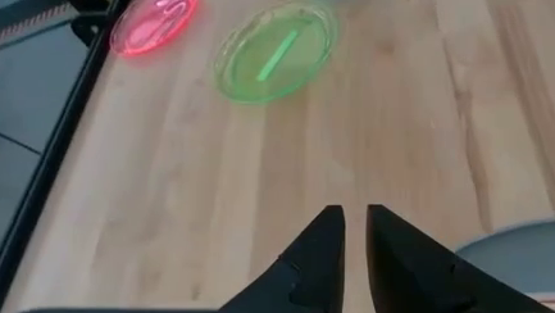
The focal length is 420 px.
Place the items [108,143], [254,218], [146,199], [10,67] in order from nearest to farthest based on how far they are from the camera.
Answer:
[254,218]
[146,199]
[108,143]
[10,67]

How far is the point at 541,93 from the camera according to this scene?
1.055ft

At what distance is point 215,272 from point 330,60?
248 mm

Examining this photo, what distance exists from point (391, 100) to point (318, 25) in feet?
0.525

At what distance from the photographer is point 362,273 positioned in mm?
312

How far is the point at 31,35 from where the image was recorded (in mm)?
3108

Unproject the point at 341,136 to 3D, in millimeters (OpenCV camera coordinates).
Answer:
(61, -19, 389)

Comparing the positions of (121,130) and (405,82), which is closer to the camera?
(405,82)

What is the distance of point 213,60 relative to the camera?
21.46 inches

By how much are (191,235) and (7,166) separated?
8.193 ft

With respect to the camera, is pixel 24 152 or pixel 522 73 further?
pixel 24 152

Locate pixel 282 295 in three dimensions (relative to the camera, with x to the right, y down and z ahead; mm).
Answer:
(1, 21, 62)

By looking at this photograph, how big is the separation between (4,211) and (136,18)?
199.7 cm

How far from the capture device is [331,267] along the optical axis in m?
0.071

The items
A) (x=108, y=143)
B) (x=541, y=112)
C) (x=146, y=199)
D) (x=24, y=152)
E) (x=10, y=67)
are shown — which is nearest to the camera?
(x=541, y=112)

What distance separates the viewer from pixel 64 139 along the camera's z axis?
0.589 metres

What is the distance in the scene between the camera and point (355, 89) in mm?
413

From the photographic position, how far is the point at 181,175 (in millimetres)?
456

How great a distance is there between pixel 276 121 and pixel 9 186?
2.389 metres

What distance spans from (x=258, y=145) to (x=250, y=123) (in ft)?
0.114

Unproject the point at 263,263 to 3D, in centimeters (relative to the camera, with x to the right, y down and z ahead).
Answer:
(-1.1, 9.1, 35.5)

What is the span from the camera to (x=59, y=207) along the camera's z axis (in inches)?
20.54

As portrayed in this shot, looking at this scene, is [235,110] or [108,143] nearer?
[235,110]
